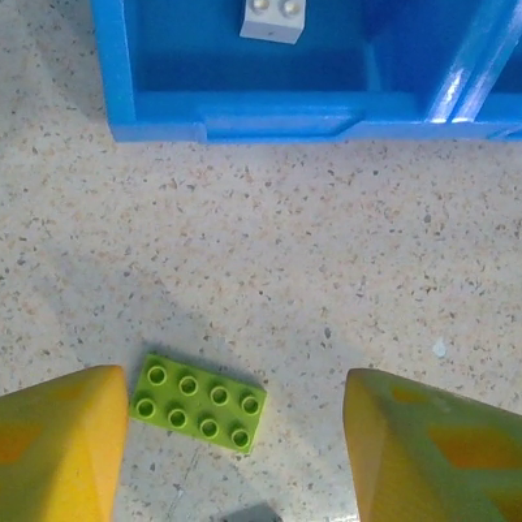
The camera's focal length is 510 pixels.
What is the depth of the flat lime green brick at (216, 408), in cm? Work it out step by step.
Actual size ≈ 6.3 cm
Edges: (137, 383), (260, 422)
Size in pixels = √((260 − 137)² + (422 − 383)²) = 129 px
Depth = focal length × actual size ÷ size in pixels = 510 × 6.3 ÷ 129 = 24.9 cm
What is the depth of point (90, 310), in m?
0.256
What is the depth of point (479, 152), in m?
0.292
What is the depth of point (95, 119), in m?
0.268
